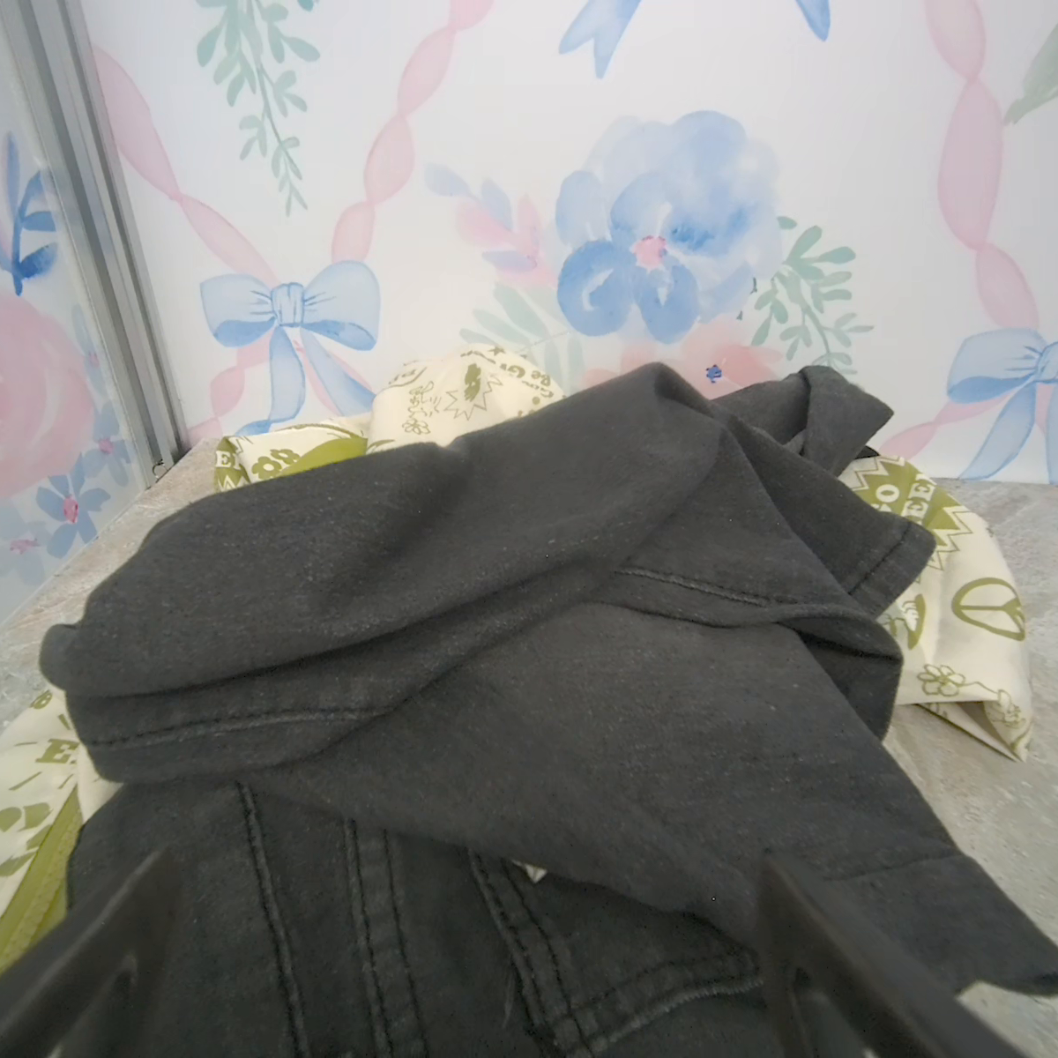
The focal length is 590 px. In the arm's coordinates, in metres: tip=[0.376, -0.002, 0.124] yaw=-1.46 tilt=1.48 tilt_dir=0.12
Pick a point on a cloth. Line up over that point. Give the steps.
Cloth: at (566, 663)
Where the gripper would land: below the image
Offset right in the image ≈ 0.031 m
Offset up in the image ≈ 0.071 m
Image right, in the arm's axes = (cos(yaw), sin(yaw)) = (cos(-1.46), sin(-1.46)) = (0.111, -0.994)
Image up, in the arm's axes = (-sin(yaw), cos(yaw)) = (0.994, 0.111)
Move = offset right * image right + offset up * image up = 0.031 * (0.111, -0.994) + 0.071 * (0.994, 0.111) = (0.074, -0.023) m
Target = tip + move = (0.376, -0.002) + (0.074, -0.023) = (0.450, -0.025) m
Distance to move = sqrt(0.074^2 + (-0.023)^2) = 0.077 m
Already lined up (within 0.02 m)? 0.077 >= 0.02, so no
